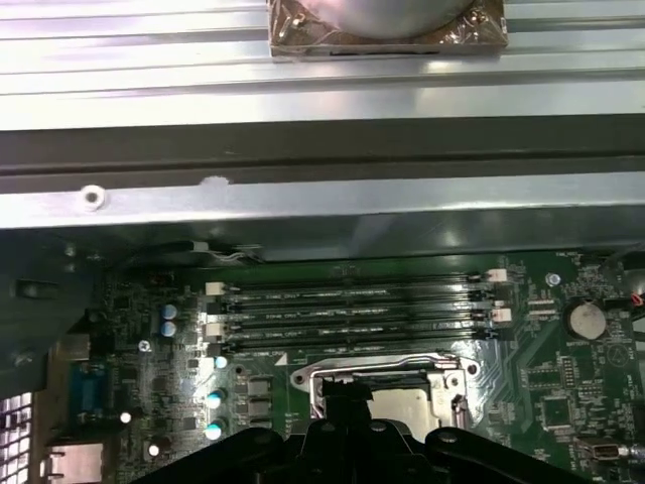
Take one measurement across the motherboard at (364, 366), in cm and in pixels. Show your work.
Real size ≈ 31.1 cm
Edges: (71, 368), (638, 366)
Size in pixels = √((638 − 71)² + (368 − 366)²) = 567 px
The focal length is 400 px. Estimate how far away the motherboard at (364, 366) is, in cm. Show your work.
Distance = focal length × real size / size in pixels = 400 × 31.1 / 567 = 21.9 cm
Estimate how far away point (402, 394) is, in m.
0.210
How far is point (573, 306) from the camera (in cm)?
22.6
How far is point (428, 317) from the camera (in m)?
0.223
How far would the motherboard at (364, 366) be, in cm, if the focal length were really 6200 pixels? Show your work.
Distance = focal length × real size / size in pixels = 6200 × 31.1 / 567 = 340.1 cm
